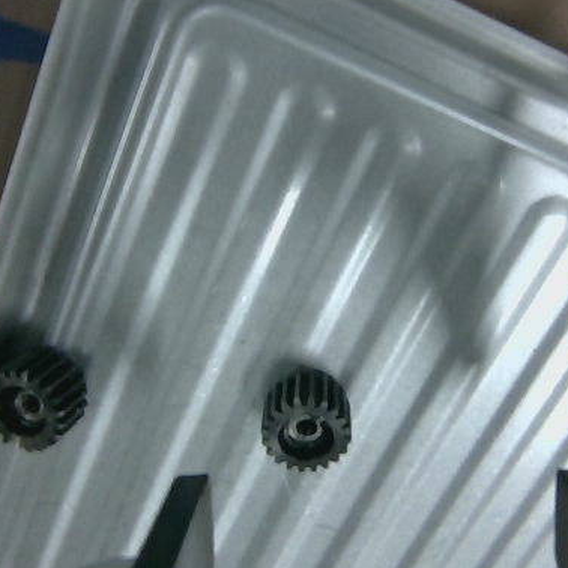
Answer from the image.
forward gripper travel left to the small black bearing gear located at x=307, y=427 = 0.7 cm.
